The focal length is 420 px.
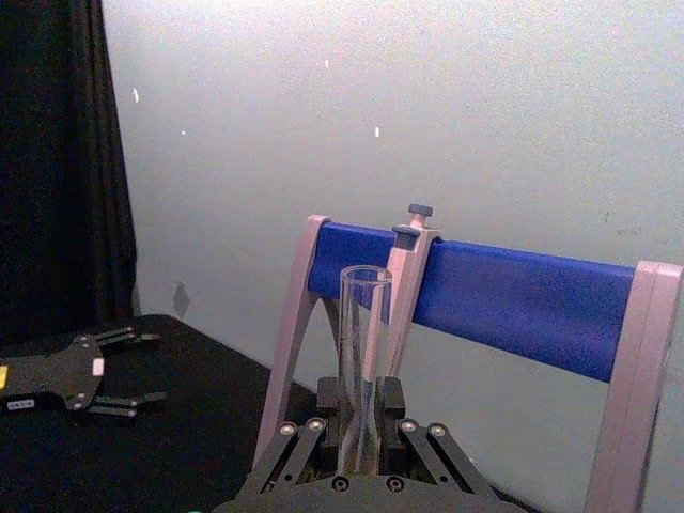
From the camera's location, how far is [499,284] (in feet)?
0.944

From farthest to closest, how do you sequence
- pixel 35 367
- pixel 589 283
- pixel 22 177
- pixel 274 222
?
pixel 22 177 > pixel 274 222 > pixel 35 367 > pixel 589 283

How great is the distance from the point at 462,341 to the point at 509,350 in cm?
16.5

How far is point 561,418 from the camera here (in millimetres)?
385

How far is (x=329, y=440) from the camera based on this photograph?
133 mm

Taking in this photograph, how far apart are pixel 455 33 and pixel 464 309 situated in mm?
273

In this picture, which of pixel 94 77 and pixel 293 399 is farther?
pixel 94 77

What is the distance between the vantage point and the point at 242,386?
614mm

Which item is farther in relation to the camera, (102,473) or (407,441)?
(102,473)

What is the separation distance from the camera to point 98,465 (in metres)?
0.441

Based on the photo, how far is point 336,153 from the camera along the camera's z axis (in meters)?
0.526

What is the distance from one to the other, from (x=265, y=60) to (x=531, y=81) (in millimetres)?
370

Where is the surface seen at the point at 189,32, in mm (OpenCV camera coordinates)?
(-249, -374, 695)

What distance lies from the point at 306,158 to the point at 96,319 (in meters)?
0.679

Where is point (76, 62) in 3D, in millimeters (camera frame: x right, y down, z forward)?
(-543, -402, 861)

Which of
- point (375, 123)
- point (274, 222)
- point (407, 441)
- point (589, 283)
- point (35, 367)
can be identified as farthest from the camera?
point (274, 222)

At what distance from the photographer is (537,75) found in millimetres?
360

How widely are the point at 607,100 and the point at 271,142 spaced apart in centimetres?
41.4

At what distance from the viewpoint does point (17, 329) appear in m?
0.854

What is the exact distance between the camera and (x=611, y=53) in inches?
12.73

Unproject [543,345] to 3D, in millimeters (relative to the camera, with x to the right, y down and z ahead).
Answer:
(129, 56, 264)

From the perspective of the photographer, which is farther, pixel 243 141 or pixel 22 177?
pixel 22 177

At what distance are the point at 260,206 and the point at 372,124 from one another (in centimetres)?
23.7
